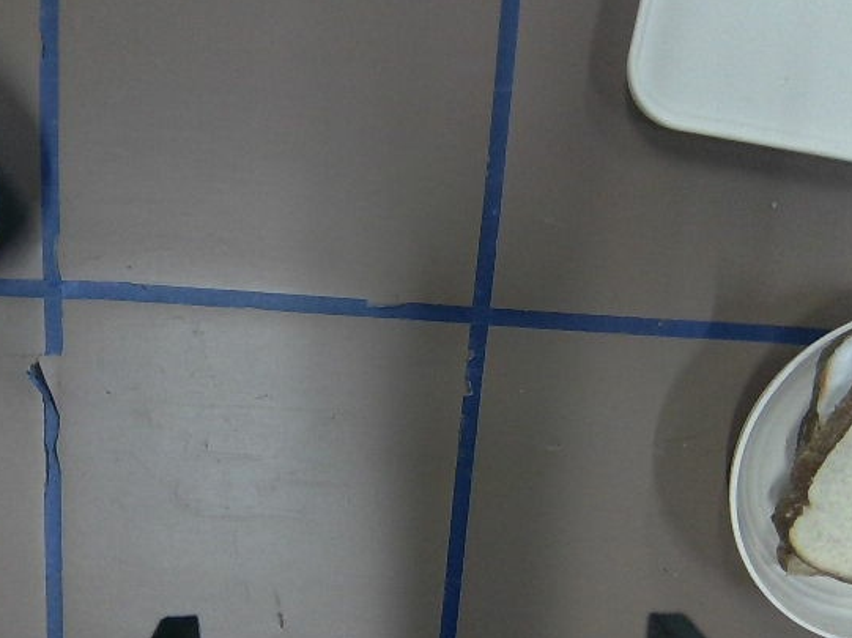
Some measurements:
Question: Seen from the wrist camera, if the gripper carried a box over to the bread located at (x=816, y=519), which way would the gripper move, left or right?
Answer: right

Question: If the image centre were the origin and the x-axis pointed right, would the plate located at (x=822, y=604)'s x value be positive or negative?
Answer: positive

